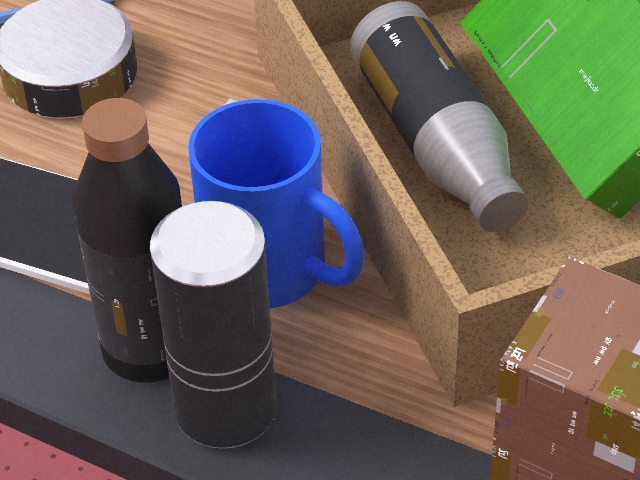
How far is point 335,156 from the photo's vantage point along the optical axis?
36.67 inches

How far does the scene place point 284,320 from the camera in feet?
2.929

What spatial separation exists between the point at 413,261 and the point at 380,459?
0.103 metres

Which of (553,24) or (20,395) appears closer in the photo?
(20,395)

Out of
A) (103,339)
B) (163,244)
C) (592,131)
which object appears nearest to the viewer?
(163,244)

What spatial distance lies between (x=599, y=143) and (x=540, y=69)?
2.76 inches

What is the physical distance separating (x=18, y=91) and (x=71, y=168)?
0.062 metres

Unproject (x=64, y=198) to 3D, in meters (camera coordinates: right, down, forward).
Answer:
(-0.148, -0.024, 0.949)

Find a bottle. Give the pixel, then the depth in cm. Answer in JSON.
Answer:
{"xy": [122, 235], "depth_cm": 78.2}

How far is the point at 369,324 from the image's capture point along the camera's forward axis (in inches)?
35.02

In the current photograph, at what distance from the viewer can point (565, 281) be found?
704 mm

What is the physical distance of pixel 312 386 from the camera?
86.2 cm

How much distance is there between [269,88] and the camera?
3.350 ft

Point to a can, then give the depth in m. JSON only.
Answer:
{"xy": [216, 322], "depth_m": 0.758}

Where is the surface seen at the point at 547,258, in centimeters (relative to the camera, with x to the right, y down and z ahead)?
(12.7, 1.0, 91.5)

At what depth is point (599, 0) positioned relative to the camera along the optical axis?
3.098 feet

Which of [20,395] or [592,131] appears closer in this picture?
[20,395]

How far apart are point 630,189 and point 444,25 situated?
0.652 feet

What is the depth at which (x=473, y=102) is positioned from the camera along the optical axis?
3.053ft
